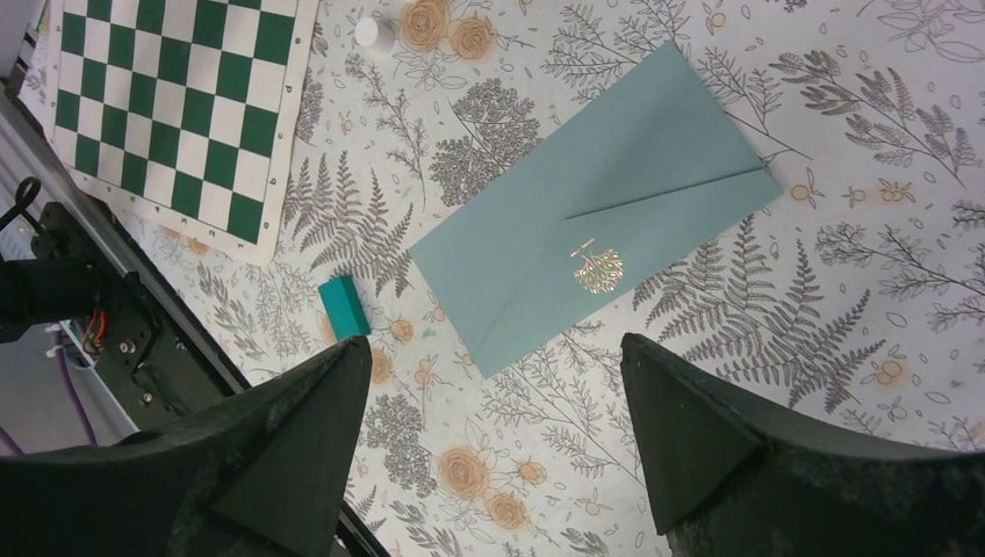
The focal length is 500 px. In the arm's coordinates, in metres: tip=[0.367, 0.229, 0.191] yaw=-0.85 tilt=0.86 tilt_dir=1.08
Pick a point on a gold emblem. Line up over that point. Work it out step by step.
Gold emblem: pixel (596, 268)
Going straight down, the gripper lands at: (606, 288)
Offset right in the image ≈ -0.007 m
Offset up in the image ≈ 0.013 m
Image right, in the arm's axes = (cos(yaw), sin(yaw)) = (cos(-0.85), sin(-0.85)) = (0.660, -0.751)
Image up, in the arm's axes = (-sin(yaw), cos(yaw)) = (0.751, 0.660)
Move = offset right * image right + offset up * image up = -0.007 * (0.660, -0.751) + 0.013 * (0.751, 0.660) = (0.005, 0.014) m
Target = tip + move = (0.367, 0.229) + (0.005, 0.014) = (0.372, 0.243) m
Distance to move = sqrt(0.005^2 + 0.014^2) = 0.015 m
Lined up to begin with (within 0.02 m)? 0.015 < 0.02, so yes
